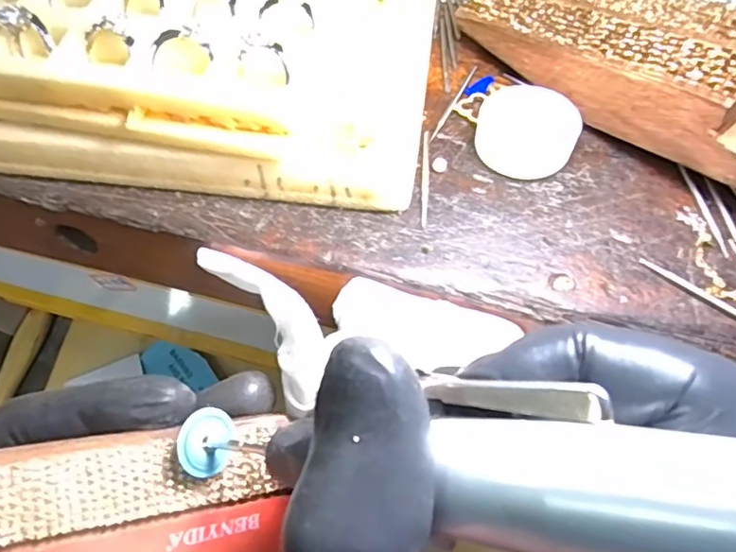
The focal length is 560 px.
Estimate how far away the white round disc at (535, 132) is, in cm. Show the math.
Endpoints: (475, 130), (582, 130)
Real size ~ 3.6 cm
Apparent size = 582 - 475 = 107 px
Depth = focal length * real size / apparent size = 560 * 3.6 / 107 = 18.8 cm
